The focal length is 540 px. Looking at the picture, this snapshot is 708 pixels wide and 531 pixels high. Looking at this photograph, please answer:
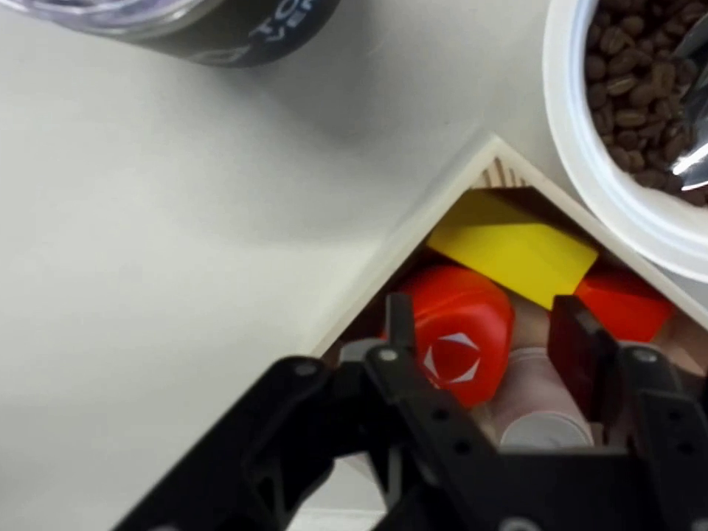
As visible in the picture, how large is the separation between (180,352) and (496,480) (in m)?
0.239

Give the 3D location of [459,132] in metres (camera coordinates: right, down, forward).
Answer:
(0.045, -0.057, 0.229)

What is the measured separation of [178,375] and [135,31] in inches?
8.21

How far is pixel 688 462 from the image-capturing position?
0.081 m

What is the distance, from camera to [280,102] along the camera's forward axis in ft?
0.784

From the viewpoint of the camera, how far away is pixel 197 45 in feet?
0.467

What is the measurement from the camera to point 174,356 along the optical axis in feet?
0.949

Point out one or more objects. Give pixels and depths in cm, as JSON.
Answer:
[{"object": "yellow block", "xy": [518, 251], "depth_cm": 20.7}, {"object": "pale cylinder", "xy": [540, 406], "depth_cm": 21.3}]

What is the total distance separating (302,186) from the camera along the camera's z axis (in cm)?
24.9

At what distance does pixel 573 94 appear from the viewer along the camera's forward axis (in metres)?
0.170

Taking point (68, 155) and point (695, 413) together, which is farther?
point (68, 155)

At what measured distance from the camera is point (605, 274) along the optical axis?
0.207 m

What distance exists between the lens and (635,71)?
7.55 inches

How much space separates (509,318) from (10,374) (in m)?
0.276

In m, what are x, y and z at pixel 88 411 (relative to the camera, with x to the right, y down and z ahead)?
(-0.148, 0.082, 0.311)

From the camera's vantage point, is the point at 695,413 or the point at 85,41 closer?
the point at 695,413

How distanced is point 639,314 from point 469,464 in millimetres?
145
